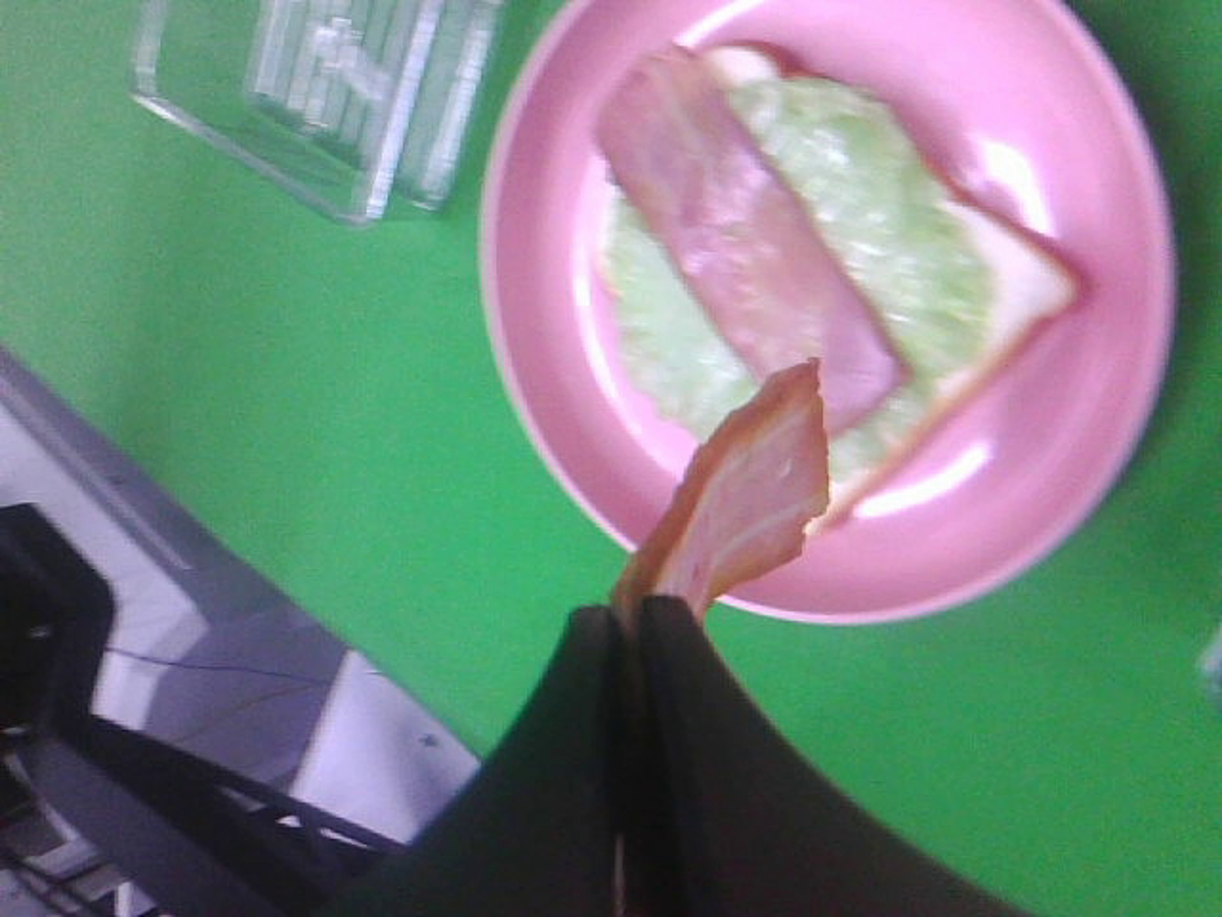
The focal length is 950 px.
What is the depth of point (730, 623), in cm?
33.9
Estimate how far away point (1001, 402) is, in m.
0.281
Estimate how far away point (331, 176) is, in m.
0.389
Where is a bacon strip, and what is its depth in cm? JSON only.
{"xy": [736, 230], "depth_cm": 28.7}
